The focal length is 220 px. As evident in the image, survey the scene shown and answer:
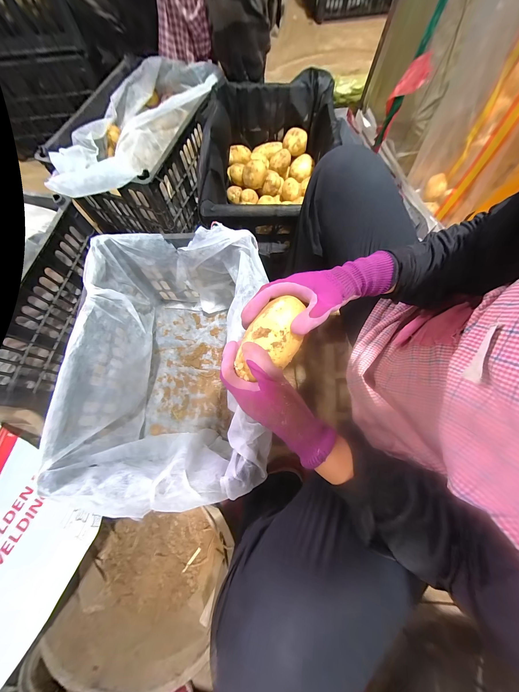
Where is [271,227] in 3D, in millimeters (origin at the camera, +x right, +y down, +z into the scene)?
(30, -291, 552)

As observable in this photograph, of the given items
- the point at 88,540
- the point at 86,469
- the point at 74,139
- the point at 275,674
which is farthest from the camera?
the point at 74,139

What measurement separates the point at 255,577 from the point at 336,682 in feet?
0.280

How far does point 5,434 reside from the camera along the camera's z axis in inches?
20.77

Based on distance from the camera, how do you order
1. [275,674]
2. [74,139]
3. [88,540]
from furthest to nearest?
[74,139] > [88,540] > [275,674]

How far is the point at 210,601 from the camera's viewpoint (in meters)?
0.433

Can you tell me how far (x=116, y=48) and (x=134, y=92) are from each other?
6.81 inches

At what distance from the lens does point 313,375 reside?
0.647m

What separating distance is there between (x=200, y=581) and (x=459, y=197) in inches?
42.15

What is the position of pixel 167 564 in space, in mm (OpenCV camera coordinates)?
(-210, 499, 512)

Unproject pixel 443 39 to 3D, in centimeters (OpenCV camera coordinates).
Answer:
(39.8, -66.1, 48.4)

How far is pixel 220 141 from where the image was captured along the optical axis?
583 mm

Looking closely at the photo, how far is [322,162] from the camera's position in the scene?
36.5 centimetres

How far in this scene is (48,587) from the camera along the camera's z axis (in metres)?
0.385

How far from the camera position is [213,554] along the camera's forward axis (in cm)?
52.2

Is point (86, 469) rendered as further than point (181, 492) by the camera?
Yes

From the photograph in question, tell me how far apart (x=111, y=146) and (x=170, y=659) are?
126.9cm

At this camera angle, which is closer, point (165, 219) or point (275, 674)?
point (275, 674)

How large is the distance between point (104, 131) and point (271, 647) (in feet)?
3.546

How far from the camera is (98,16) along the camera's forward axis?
0.631m

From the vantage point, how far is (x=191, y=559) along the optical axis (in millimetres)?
524

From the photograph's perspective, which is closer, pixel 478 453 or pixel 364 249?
pixel 478 453

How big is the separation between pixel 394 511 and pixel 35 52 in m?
1.443
